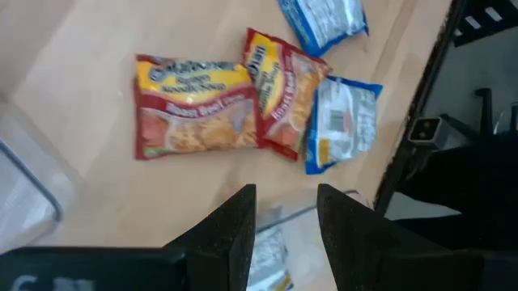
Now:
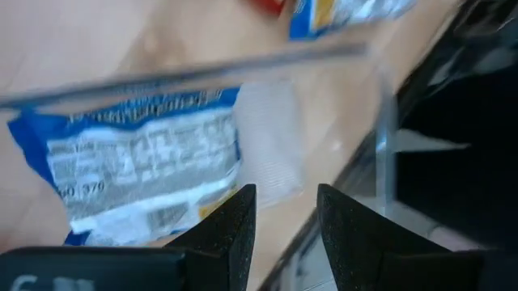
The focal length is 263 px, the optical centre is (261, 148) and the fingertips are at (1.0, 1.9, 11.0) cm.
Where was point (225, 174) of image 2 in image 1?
[282, 266]
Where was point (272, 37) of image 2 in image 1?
[294, 172]
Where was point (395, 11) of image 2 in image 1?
[364, 149]
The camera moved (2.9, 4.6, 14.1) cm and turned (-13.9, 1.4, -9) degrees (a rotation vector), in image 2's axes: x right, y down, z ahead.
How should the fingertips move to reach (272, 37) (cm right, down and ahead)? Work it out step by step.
In image 1: (294, 172)
Lens distortion: small
Without the rotation = (294, 172) rotated by (13.9, -1.4, 9) degrees = (289, 113)
Shift in y = 113 - 37 = 76 px
Pixels from centre = 113 - 148 = -35 px
Depth = (focal length * move down - pixels from centre * move ahead) / shift = (263 * 4.6 - (-35) * 14.1) / 76 = (1209.8 - (-493.5)) / 76 = 1703.3 / 76 = 22.4 cm
Right of the camera = (x - centre x) * depth / focal length = (272 - 261) * 22.4 / 263 = 0.9 cm
Down from the camera = (y - centre y) * depth / focal length = (37 - 148) * 22.4 / 263 = -9.5 cm
Offset = (right, down, depth) - fingertips = (0.9, -9.5, 22.4) - (1.0, 1.9, 11.0) = (-0.1, -11.4, 11.4) cm
Between the fingers? no
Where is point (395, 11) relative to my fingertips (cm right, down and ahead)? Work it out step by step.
In image 1: (364, 149)
Lens distortion: small
Without the rotation = (364, 149) rotated by (13.9, -1.4, 9) degrees = (362, 101)
Shift in y = 101 - 11 = 90 px
Pixels from centre = 101 - 148 = -47 px
Depth = (focal length * move down - pixels from centre * move ahead) / shift = (263 * 4.6 - (-47) * 14.1) / 90 = (1209.8 - (-662.7)) / 90 = 1872.5 / 90 = 20.8 cm
Right of the camera ~ 10.7 cm
Down from the camera ~ -11.0 cm
Offset = (right, down, depth) - fingertips = (10.7, -11.0, 20.8) - (1.0, 1.9, 11.0) = (9.7, -12.9, 9.8) cm
Between the fingers? no
